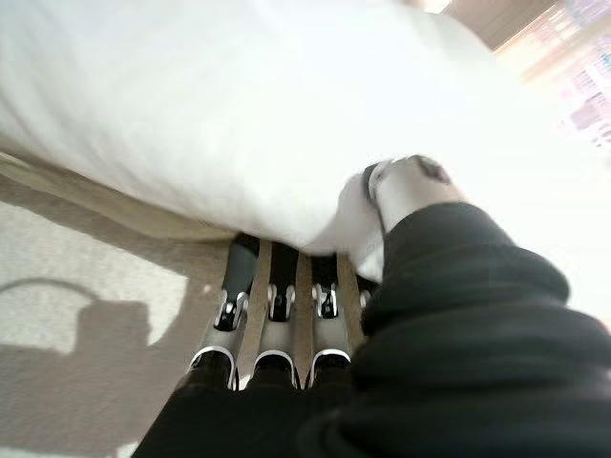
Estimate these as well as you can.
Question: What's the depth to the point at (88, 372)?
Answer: 5.0 in.

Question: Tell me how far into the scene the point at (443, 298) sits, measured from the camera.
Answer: 1.9 in.

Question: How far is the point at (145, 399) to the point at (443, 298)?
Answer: 5.3 in.

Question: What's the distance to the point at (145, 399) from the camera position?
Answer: 5.0 in.

